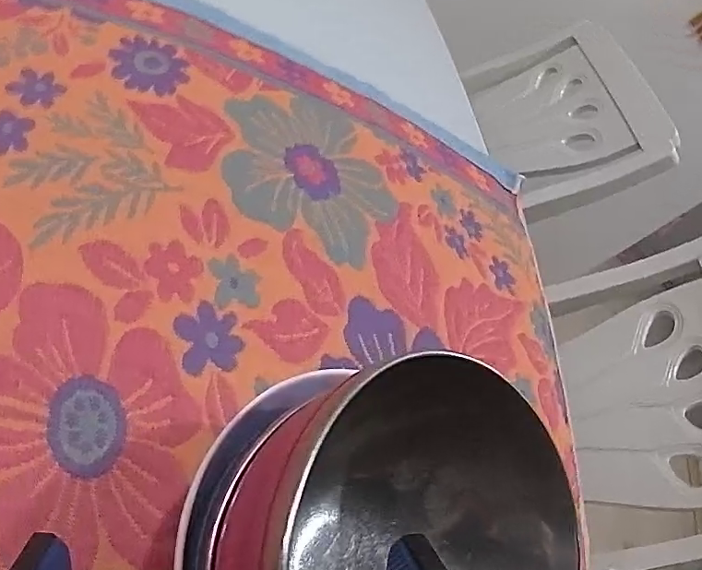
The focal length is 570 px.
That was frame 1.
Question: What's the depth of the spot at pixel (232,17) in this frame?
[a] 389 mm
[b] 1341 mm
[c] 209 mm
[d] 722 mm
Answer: [a]

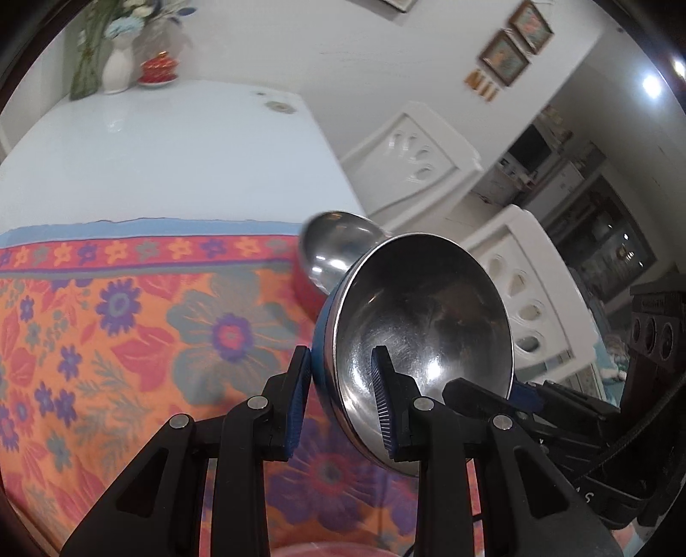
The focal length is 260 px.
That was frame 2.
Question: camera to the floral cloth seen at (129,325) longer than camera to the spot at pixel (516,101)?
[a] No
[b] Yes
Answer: [a]

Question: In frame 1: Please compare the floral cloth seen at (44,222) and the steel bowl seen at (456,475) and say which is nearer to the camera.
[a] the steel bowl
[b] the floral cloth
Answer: [a]

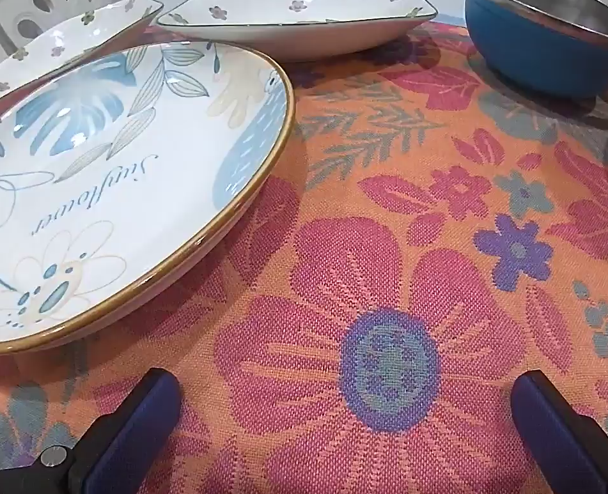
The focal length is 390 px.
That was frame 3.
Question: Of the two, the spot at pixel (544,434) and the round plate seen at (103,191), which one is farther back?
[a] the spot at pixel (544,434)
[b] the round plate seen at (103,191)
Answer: [b]

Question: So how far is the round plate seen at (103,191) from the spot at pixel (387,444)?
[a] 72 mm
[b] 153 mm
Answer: [b]

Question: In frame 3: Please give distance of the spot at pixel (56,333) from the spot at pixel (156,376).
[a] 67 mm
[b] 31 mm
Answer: [b]

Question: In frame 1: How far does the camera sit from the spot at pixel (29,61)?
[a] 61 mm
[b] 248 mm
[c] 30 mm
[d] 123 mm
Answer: [b]

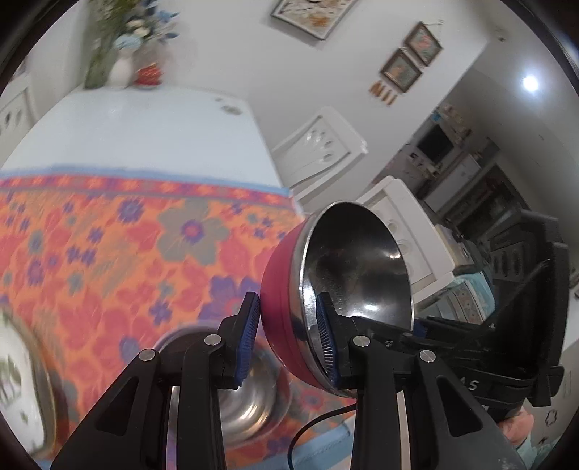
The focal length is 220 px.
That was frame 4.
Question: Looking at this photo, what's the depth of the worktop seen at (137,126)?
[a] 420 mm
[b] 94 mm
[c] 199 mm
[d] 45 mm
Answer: [a]

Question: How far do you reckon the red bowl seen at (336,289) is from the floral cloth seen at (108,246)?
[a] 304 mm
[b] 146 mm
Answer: [a]

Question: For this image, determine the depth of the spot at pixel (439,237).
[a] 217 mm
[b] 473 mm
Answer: [b]

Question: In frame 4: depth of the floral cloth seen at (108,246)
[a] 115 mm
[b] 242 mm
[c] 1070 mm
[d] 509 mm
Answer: [b]

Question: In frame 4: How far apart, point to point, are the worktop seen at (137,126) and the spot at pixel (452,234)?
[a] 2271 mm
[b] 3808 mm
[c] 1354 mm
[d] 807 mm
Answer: [b]

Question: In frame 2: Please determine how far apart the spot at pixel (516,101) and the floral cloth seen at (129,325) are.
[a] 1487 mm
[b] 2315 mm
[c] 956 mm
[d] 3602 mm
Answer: [a]

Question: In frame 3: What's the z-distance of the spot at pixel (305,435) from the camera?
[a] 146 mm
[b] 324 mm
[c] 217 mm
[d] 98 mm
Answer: [d]

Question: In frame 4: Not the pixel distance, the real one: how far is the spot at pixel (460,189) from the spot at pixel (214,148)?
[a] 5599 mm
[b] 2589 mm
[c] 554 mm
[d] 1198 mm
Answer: [a]

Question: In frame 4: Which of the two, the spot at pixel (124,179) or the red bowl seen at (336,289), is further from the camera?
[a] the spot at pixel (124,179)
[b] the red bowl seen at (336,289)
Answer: [a]

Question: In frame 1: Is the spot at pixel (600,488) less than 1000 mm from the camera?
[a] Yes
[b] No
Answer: [a]

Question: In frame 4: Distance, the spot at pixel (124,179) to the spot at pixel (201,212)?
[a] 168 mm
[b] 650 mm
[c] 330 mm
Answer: [a]

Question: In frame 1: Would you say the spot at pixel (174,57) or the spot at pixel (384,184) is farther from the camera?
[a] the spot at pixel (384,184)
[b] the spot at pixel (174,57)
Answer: [a]

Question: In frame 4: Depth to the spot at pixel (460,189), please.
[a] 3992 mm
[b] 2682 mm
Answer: [a]

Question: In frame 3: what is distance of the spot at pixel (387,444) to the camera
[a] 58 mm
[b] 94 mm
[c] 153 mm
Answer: [b]

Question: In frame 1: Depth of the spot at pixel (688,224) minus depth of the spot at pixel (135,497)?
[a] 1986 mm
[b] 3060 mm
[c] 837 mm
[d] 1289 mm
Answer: [b]

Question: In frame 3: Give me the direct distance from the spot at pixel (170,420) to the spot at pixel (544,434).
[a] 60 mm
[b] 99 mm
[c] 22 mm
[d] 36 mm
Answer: [b]

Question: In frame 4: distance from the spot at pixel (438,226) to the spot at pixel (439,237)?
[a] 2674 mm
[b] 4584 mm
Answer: [a]

